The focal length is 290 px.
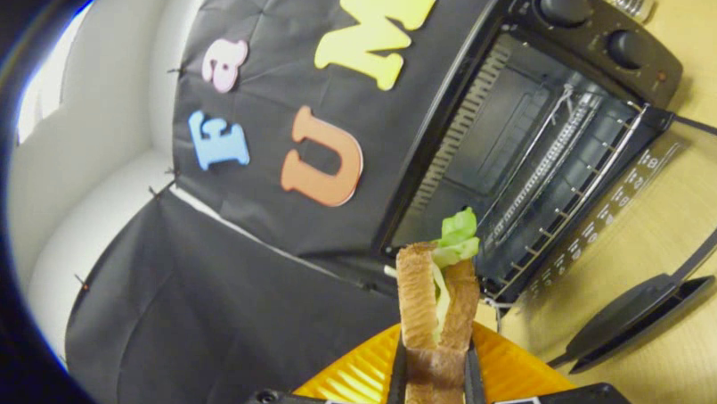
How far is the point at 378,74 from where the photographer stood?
0.72 meters

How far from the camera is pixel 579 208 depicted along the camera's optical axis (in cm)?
23.5

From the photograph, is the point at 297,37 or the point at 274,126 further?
the point at 274,126

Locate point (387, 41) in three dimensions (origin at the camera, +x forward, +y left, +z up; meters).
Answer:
(0.667, -0.046, 0.489)

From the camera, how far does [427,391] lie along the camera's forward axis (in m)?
0.09

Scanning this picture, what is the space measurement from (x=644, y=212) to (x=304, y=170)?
36.51 inches

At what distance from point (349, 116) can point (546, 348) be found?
2.587 ft

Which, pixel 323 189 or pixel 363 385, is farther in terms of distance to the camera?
pixel 323 189

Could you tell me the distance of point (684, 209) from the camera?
0.364 ft

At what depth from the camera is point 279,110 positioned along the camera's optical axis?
92.2 centimetres

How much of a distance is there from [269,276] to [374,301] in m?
0.41

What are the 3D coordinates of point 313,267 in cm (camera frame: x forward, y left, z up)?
(108.6, 18.2, -27.7)

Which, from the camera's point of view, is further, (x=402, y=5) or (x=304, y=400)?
(x=402, y=5)

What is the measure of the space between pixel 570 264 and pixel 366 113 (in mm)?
689

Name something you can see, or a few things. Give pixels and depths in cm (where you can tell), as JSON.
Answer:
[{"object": "sandwich", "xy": [436, 304]}, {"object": "black toaster oven", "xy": [534, 126]}, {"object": "orange plate", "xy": [517, 371], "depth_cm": 7.3}, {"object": "wire rack", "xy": [561, 170]}]

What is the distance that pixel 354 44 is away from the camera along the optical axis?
0.71 metres

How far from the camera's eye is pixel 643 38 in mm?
100

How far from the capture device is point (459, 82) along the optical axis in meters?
0.19
